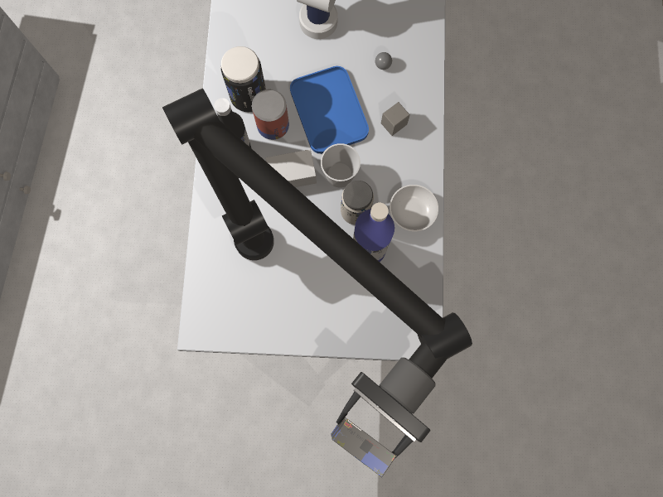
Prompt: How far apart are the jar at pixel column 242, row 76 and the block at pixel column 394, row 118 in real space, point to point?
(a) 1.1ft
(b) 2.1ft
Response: (a)

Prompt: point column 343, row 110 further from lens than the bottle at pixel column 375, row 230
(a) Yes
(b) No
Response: (a)

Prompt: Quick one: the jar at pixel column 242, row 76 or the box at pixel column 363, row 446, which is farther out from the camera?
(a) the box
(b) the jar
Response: (b)

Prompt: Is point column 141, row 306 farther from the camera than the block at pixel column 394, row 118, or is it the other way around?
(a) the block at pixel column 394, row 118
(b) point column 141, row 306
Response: (b)

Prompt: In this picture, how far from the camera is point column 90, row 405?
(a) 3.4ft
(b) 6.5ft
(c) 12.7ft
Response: (b)

